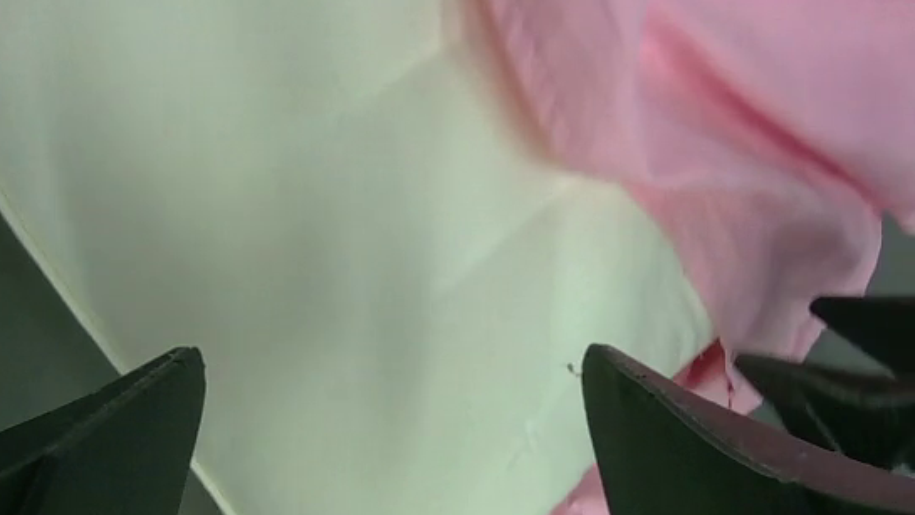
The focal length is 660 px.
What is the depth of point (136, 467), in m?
0.111
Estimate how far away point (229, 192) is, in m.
0.255
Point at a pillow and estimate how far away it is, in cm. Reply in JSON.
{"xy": [222, 91], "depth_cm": 24.9}
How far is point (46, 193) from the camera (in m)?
0.226
